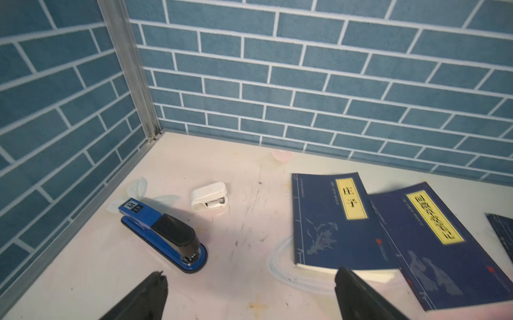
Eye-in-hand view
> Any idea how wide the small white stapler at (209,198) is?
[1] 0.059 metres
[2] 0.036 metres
[1] 0.059 metres
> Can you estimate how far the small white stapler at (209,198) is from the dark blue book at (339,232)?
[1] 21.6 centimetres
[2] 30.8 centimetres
[1] 21.6 centimetres
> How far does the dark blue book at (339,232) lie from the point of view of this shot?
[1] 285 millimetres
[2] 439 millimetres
[1] 285 millimetres
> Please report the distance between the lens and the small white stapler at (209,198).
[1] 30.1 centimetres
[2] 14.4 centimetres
[1] 30.1 centimetres
